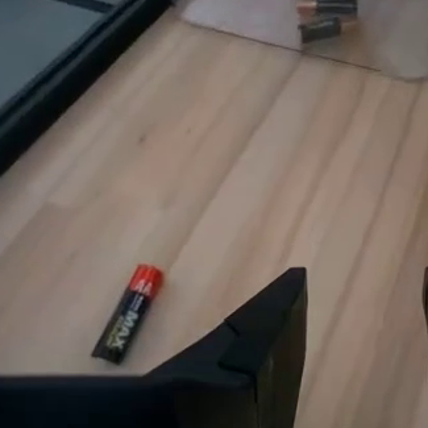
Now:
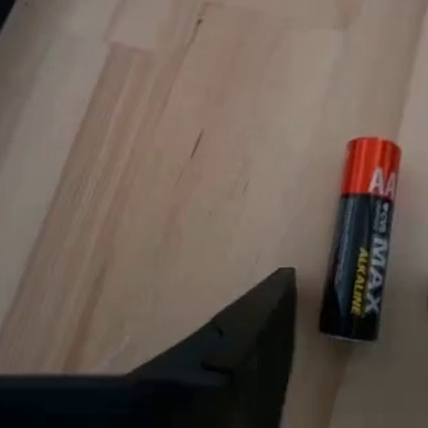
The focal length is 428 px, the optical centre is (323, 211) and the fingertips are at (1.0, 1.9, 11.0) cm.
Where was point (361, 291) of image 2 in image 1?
[113, 336]
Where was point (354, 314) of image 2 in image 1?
[107, 346]
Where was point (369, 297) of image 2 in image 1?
[117, 339]
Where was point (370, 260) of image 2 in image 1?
[123, 322]
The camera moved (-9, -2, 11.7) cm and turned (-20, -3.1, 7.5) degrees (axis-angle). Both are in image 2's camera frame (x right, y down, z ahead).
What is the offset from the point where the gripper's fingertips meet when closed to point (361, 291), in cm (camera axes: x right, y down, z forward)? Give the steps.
Same point in image 1: (113, 336)
Lens distortion: small
Without the rotation = (113, 336) rotated by (20, 3.1, -7.5) degrees = (157, 205)
Disparity in x = 157 - 361 = -204 px
Pixels from centre = 157 - 323 = -166 px
Depth = (focal length × move right - pixels from centre × move ahead) / disparity = (428 × (-9) - (-166) × 11.7) / (-204) = (-3852 - (-1942.2)) / (-204) = -1909.8 / (-204) = 9.4 cm
Right of the camera = (x - centre x) × depth / focal length = (361 - 323) × 9.4 / 428 = 0.8 cm
Down from the camera = (y - centre y) × depth / focal length = (291 - 211) × 9.4 / 428 = 1.8 cm
From the fingertips = (right, down, depth) - fingertips = (0.8, 1.8, 9.4) - (1.0, 1.9, 11.0) = (-0.2, -0.1, -1.6) cm
Between the fingers? yes
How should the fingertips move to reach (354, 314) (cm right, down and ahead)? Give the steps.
Same point in image 1: (107, 346)
Lens distortion: small
Without the rotation = (107, 346) rotated by (20, 3.1, -7.5) degrees = (155, 215)
Disparity in x = 155 - 354 = -199 px
Pixels from centre = 155 - 323 = -168 px
Depth = (focal length × move right - pixels from centre × move ahead) / disparity = (428 × (-9) - (-168) × 11.7) / (-199) = (-3852 - (-1965.6)) / (-199) = -1886.4 / (-199) = 9.5 cm
Right of the camera = (x - centre x) × depth / focal length = (354 - 323) × 9.5 / 428 = 0.7 cm
Down from the camera = (y - centre y) × depth / focal length = (314 - 211) × 9.5 / 428 = 2.3 cm
From the fingertips = (right, down, depth) - fingertips = (0.7, 2.3, 9.5) - (1.0, 1.9, 11.0) = (-0.3, 0.4, -1.5) cm
Between the fingers? yes
